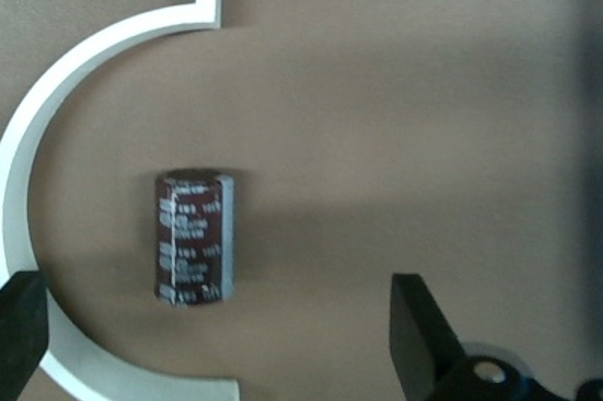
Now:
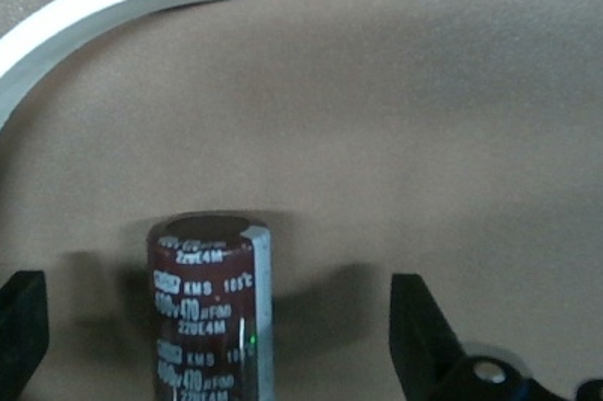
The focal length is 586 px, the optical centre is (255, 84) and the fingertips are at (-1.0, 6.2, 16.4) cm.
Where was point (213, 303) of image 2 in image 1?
[196, 218]
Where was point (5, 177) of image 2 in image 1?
[59, 140]
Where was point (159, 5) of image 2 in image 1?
[166, 32]
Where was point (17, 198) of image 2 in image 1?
[66, 154]
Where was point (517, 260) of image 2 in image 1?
[397, 207]
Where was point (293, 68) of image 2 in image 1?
[253, 76]
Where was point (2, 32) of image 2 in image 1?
[62, 45]
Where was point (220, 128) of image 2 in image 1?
[204, 113]
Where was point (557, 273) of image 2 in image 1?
[422, 216]
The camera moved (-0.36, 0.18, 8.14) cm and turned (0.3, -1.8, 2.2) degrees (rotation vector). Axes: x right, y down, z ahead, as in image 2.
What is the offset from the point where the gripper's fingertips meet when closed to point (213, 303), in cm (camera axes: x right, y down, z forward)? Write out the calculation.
In image 1: (196, 218)
Lens distortion: small
With the camera's turn undone = (196, 218) rotated by (-0.3, 1.8, -2.2) degrees = (220, 223)
Parallax in y = 223 - 303 = -80 px
Pixels from centre = 223 - 84 = 139 px
Depth = (focal length * move down - pixels from centre * move ahead) / parallax = (586 * 0.18 - 139 * 8.14) / (-80) = (105.48 - 1131.46) / (-80) = -1025.98 / (-80) = 12.8 cm
Right of the camera = (x - centre x) * depth / focal length = (213 - 255) * 12.8 / 586 = -0.9 cm
Down from the camera = (y - centre y) * depth / focal length = (303 - 84) * 12.8 / 586 = 4.8 cm
From the fingertips = (right, down, depth) - fingertips = (-0.9, 4.8, 12.8) - (-1.0, 6.2, 16.4) = (0.1, -1.4, -3.6) cm
Between the fingers? maybe
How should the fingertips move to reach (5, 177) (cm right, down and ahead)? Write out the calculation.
In image 1: (59, 140)
Lens distortion: small
With the camera's turn undone = (59, 140) rotated by (-0.3, 1.8, -2.2) degrees = (81, 150)
Parallax in x = 81 - 5 = 76 px
Pixels from centre = 81 - 255 = -174 px
Depth = (focal length * move right - pixels from centre * move ahead) / parallax = (586 * (-0.36) - (-174) * 8.14) / 76 = (-210.96 - (-1416.36)) / 76 = 1205.4 / 76 = 15.9 cm
Right of the camera = (x - centre x) * depth / focal length = (5 - 255) * 15.9 / 586 = -6.8 cm
Down from the camera = (y - centre y) * depth / focal length = (177 - 84) * 15.9 / 586 = 2.5 cm
From the fingertips = (right, down, depth) - fingertips = (-6.8, 2.5, 15.9) - (-1.0, 6.2, 16.4) = (-5.8, -3.7, -0.5) cm
Between the fingers? no
